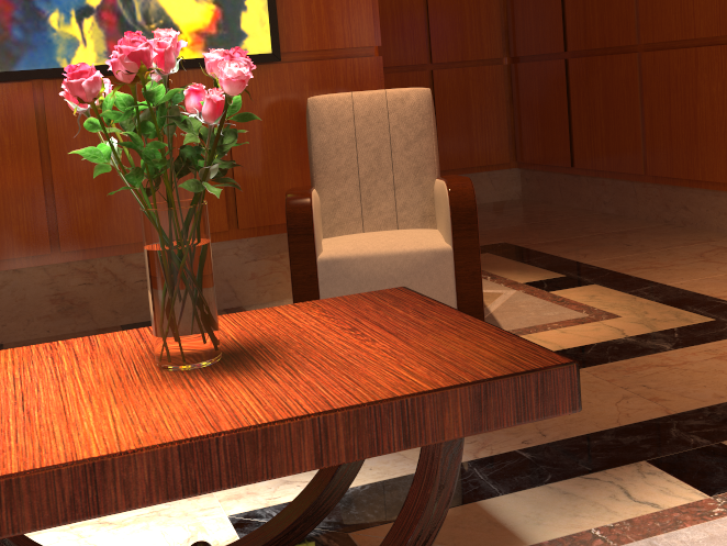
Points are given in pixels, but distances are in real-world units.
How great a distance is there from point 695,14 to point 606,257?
149 centimetres

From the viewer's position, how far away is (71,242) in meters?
4.27

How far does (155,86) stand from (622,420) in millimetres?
1749

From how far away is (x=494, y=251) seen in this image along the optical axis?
18.0 feet

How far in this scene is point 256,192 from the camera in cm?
452

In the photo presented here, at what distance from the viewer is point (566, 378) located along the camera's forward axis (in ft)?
5.24

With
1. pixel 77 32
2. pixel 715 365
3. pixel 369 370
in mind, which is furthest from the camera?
pixel 77 32

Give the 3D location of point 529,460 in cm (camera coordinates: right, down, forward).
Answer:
(43, 48, 259)

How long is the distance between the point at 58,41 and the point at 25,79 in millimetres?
214

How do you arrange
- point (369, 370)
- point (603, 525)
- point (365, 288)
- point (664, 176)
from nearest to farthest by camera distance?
point (369, 370)
point (603, 525)
point (365, 288)
point (664, 176)

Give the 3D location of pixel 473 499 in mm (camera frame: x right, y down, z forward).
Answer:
(263, 536, 2394)

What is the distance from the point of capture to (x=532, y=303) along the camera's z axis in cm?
423

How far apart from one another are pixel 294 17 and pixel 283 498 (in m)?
2.64

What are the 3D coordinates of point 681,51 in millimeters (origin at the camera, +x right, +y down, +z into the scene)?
(1815, -1264, 5485)

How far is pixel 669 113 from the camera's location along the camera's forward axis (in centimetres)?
568

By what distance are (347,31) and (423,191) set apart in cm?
97

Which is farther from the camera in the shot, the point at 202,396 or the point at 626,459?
the point at 626,459

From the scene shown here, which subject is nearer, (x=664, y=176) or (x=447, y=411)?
(x=447, y=411)

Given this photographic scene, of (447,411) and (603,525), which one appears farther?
(603,525)

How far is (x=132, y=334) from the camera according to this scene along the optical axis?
6.60 ft

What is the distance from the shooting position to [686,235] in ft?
18.0

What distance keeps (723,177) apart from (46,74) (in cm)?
358

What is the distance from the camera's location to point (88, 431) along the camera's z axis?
146 cm
